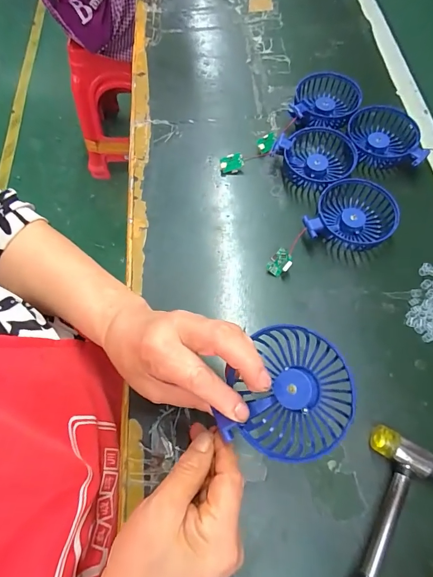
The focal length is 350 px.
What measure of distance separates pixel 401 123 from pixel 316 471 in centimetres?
43.4

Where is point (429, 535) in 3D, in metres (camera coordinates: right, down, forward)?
(0.182, 0.210, 0.316)

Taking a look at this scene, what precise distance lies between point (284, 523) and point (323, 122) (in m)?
0.451

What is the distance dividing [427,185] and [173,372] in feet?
1.351

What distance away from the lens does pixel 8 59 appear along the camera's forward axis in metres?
1.553

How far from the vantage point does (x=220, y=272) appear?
0.416m

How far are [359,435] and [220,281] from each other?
0.209 m

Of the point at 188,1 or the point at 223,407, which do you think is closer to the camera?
the point at 223,407

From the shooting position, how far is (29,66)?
1.563 meters

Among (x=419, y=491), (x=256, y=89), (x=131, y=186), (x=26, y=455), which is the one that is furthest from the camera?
(x=256, y=89)

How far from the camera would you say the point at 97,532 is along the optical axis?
322 mm

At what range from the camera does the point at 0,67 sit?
1.440 metres

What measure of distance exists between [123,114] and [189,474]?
1547 millimetres

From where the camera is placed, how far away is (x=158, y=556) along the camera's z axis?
223 mm

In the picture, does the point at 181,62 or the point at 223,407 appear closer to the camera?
the point at 223,407

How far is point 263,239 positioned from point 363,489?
26.7 cm

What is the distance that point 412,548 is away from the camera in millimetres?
313

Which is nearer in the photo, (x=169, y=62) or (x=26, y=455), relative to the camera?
(x=26, y=455)

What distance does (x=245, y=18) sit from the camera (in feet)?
1.912

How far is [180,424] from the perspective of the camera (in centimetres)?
35.0

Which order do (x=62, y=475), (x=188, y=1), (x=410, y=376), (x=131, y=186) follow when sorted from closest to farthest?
(x=62, y=475), (x=410, y=376), (x=131, y=186), (x=188, y=1)

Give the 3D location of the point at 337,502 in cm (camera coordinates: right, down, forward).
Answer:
(10.7, 18.9, 32.5)

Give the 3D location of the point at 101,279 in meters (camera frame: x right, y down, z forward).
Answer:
(-0.110, -0.009, 0.333)
